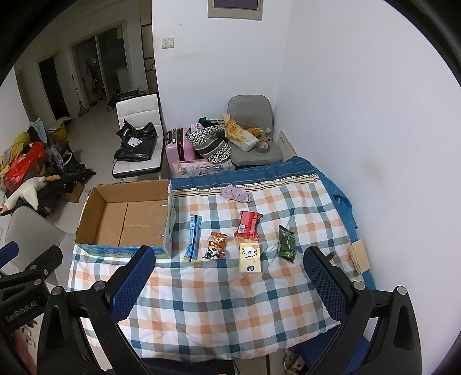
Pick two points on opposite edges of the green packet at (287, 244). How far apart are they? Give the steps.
Real span ≈ 6.4 cm
Edges: (277, 244), (296, 244)
Apparent span = 296 − 277 = 19 px
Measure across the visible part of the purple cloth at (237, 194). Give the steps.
Real span ≈ 11.8 cm
Edges: (221, 190), (250, 197)
Apparent span = √((250 − 221)² + (197 − 190)²) = 30 px
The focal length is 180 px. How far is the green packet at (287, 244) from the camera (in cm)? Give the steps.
Depth = focal length × real span / apparent span = 180 × 6.4 / 19 = 60.6 cm
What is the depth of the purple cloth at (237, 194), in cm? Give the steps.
Depth = focal length × real span / apparent span = 180 × 11.8 / 30 = 70.8 cm
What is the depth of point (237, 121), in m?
1.444
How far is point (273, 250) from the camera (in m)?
0.578
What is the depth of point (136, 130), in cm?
132.8
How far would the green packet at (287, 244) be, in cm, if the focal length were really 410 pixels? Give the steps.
Depth = focal length × real span / apparent span = 410 × 6.4 / 19 = 138.1 cm
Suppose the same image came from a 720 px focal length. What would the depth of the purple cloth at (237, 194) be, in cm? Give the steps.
Depth = focal length × real span / apparent span = 720 × 11.8 / 30 = 283.2 cm
